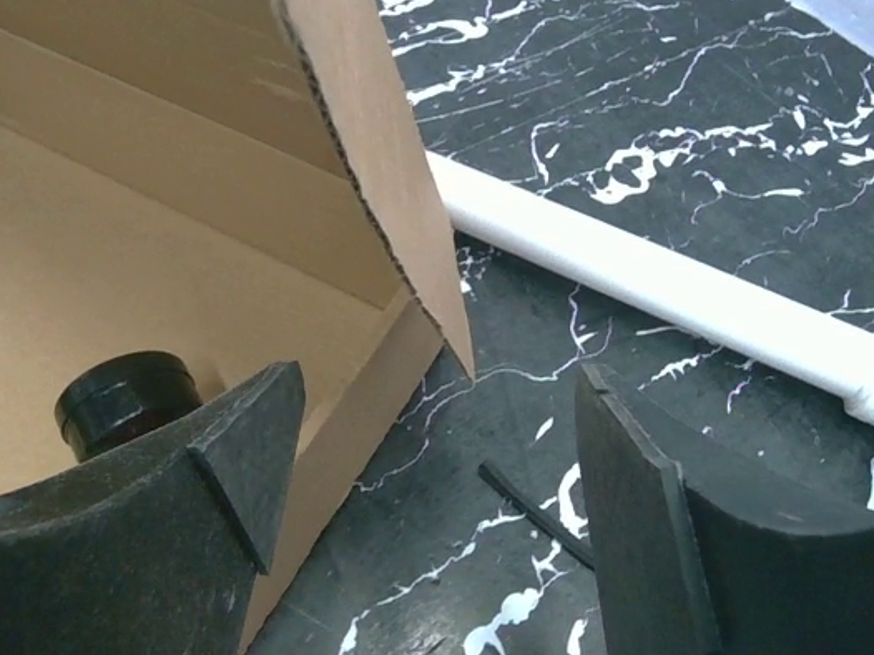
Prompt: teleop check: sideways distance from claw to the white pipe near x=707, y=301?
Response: right by 9.5 centimeters

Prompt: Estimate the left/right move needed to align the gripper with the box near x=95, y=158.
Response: left by 14.9 centimeters

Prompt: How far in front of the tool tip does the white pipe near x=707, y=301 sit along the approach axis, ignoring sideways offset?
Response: 8.3 centimeters

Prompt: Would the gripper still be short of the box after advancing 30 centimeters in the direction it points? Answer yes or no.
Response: no

